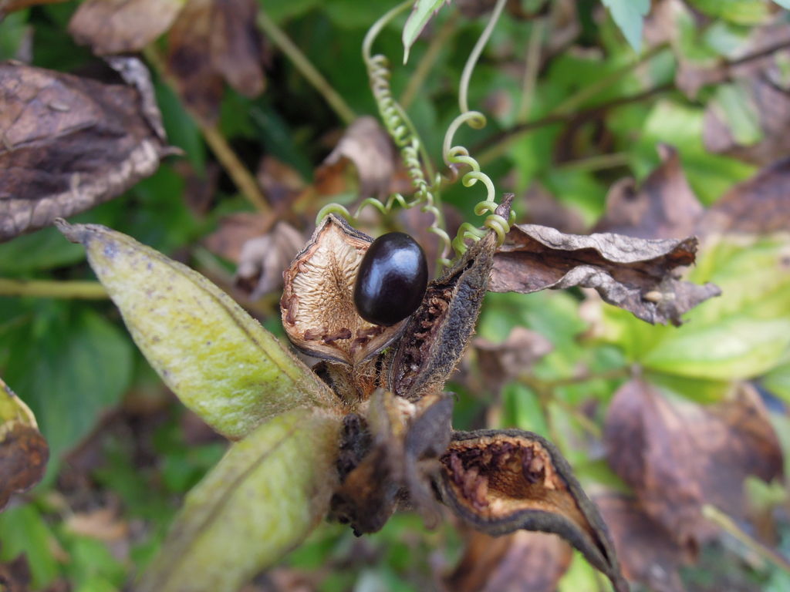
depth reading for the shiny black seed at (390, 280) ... 7cm
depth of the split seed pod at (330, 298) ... 8cm
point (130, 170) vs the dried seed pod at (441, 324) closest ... the dried seed pod at (441, 324)
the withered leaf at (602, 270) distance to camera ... 8cm
